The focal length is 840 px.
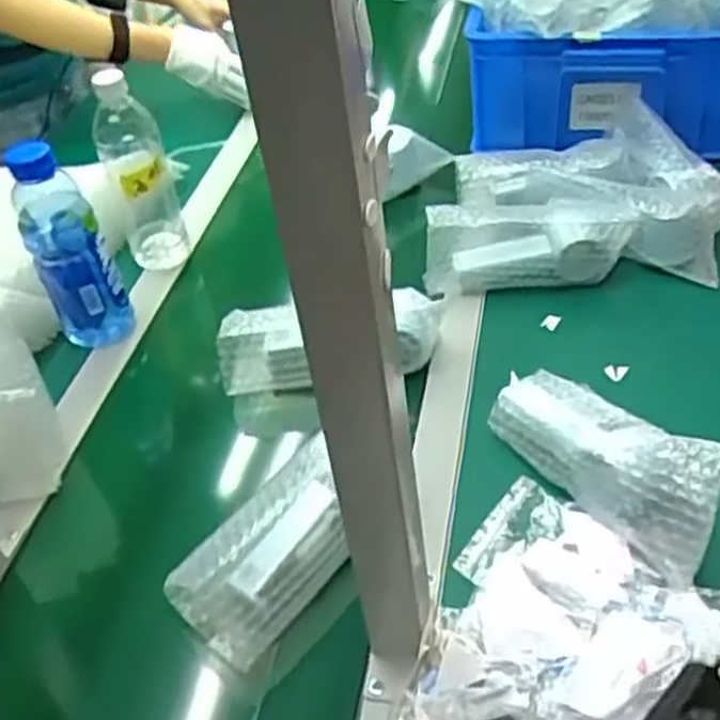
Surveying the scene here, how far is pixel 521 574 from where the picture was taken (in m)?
0.599

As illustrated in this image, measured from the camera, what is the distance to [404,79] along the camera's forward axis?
1858 millimetres

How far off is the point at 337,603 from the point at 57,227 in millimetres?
465

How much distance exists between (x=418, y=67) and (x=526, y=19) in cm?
92.5

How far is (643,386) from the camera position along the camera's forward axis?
745mm

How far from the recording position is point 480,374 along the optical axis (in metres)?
0.805

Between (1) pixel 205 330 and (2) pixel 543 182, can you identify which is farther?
(1) pixel 205 330

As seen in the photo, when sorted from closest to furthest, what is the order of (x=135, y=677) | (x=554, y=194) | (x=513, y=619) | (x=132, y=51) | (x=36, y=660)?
(x=513, y=619)
(x=36, y=660)
(x=554, y=194)
(x=135, y=677)
(x=132, y=51)

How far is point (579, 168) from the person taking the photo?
87.8 cm

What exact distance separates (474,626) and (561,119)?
2.118ft

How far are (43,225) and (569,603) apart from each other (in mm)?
595

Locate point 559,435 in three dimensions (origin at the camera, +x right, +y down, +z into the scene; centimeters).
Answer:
(15.5, 5.9, 65.4)

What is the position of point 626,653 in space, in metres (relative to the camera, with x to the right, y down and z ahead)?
(0.161, 0.177, 0.511)

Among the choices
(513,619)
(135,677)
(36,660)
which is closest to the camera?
(513,619)

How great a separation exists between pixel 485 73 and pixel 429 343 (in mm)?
368

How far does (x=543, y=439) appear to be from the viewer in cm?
66.1

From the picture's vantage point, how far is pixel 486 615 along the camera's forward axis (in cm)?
58.4

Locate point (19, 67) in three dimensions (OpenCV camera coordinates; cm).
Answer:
(-46.3, -39.8, 115.0)

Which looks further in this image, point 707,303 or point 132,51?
point 132,51

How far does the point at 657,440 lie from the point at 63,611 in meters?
0.540

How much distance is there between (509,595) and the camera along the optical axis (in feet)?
1.938

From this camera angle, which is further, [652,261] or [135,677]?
[135,677]

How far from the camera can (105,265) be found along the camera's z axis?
2.752ft
